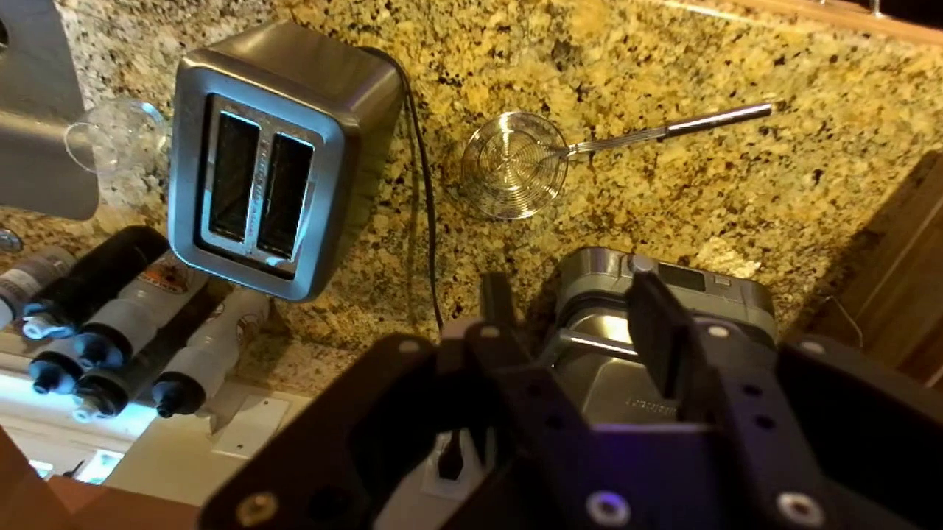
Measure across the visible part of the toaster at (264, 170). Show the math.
Physical size ≈ 31.1 cm
Opposite edges: (232, 280), (307, 29)
Size in pixels = sqrt((307 - 232)^2 + (280 - 29)^2) = 262 px
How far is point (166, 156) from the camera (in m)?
0.797
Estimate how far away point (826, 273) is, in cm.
76.3
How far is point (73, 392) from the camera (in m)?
0.734
